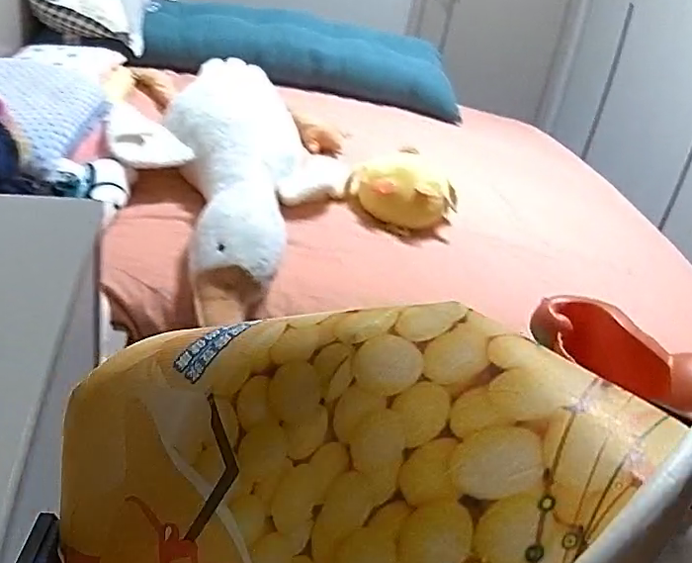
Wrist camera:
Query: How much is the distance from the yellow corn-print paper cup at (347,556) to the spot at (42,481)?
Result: 26.0 centimetres
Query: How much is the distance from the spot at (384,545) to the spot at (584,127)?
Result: 345.4 centimetres
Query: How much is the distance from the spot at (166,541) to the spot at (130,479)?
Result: 1.3 centimetres
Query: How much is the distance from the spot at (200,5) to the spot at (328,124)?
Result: 88.0 centimetres
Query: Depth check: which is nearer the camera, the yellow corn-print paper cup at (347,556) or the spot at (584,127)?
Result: The yellow corn-print paper cup at (347,556)
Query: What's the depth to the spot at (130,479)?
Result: 8.7 centimetres
